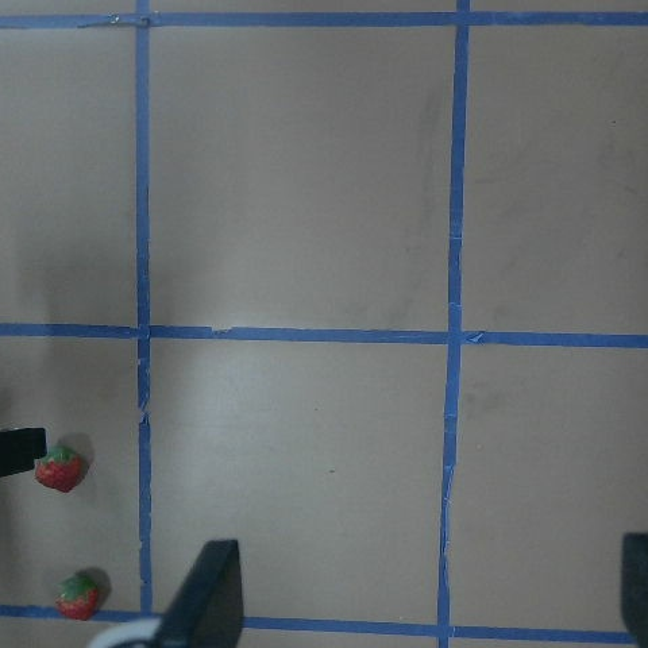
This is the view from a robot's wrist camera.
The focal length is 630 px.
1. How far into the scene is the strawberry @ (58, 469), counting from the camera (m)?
0.475
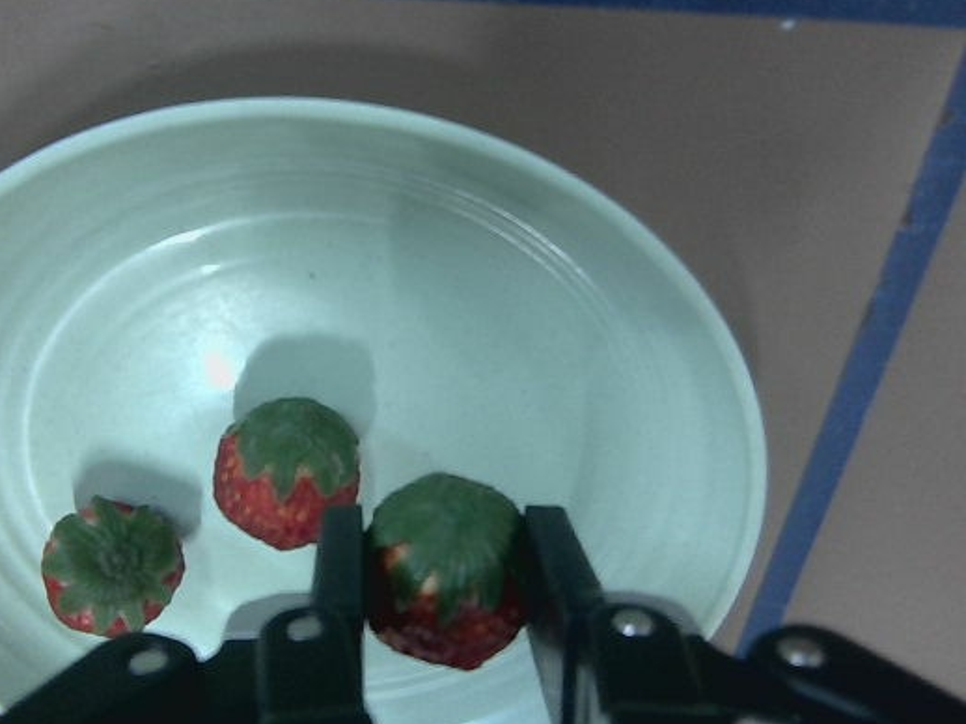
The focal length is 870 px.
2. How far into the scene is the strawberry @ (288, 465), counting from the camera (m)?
0.174
